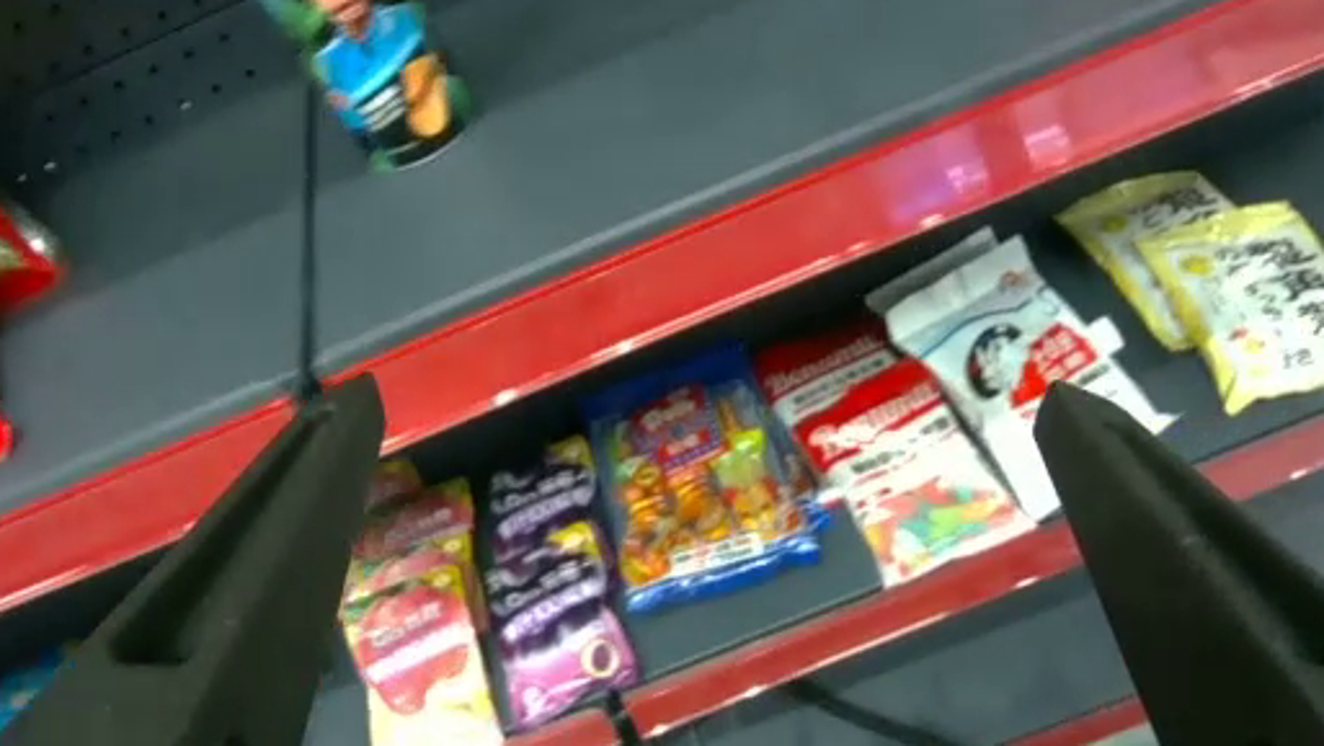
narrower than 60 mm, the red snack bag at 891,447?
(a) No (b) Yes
a
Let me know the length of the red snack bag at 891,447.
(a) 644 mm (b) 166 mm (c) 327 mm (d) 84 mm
b
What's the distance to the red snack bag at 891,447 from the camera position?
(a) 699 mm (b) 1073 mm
a
